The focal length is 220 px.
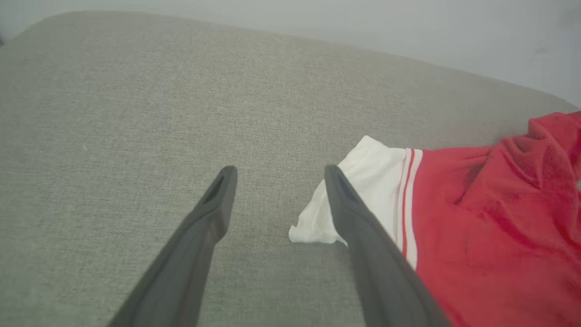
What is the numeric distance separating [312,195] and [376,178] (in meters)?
0.062

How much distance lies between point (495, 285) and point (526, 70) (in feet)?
2.585

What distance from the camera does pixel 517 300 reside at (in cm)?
17.6

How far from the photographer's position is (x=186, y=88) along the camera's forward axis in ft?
0.813

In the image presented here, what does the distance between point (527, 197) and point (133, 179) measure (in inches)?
15.12

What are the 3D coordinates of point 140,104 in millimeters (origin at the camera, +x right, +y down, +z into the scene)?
(-154, -53, 227)

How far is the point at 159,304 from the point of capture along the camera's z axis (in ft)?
0.168

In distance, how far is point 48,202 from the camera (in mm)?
166

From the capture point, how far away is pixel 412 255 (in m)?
0.181

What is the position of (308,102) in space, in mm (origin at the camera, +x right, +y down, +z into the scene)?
(24, -64, 267)

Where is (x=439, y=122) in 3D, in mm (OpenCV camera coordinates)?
(200, -45, 290)

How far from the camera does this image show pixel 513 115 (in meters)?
0.342

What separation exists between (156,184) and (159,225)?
35 millimetres

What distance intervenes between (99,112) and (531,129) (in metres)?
0.478

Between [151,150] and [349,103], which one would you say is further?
[349,103]

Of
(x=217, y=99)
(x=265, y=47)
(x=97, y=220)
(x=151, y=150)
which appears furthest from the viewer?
(x=265, y=47)

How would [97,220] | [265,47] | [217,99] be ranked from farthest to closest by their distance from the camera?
1. [265,47]
2. [217,99]
3. [97,220]

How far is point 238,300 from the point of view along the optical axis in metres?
0.159

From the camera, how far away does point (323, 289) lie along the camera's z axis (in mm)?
171

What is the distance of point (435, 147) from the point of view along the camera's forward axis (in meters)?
0.263

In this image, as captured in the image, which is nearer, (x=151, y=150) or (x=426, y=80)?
(x=151, y=150)

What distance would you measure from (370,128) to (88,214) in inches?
10.97

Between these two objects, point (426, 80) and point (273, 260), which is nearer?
point (273, 260)
